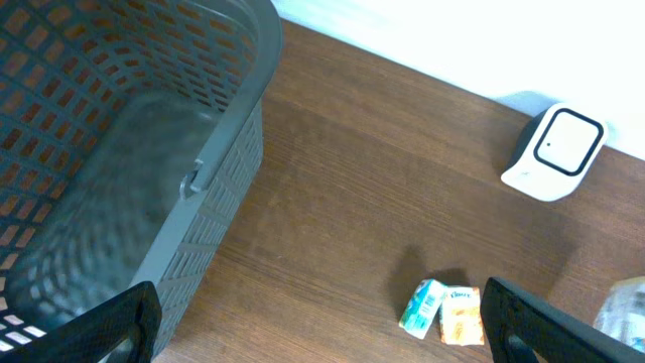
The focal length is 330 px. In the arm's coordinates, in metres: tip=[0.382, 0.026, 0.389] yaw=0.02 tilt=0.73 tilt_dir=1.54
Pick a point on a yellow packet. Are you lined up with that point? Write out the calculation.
Yellow packet: at (462, 328)
Spot straight below the gripper: (309, 279)
Error right in the picture ≈ 0.213 m
Error up in the picture ≈ -0.064 m
Picture right, in the arm's axes = (cos(yaw), sin(yaw)) = (cos(0.02), sin(0.02)) = (1.000, 0.020)
Picture up, in the arm's axes = (-sin(yaw), cos(yaw)) = (-0.020, 1.000)
Move = error right · picture right + error up · picture up = 0.213 · (1.000, 0.020) + (-0.064) · (-0.020, 1.000) = (0.214, -0.060) m
New position = tip + move = (0.382, 0.026) + (0.214, -0.060) = (0.596, -0.034) m
Length of the move = √(0.214² + (-0.060)²) = 0.222 m
Lined up (within 0.02 m)? 0.222 ≥ 0.02, so no
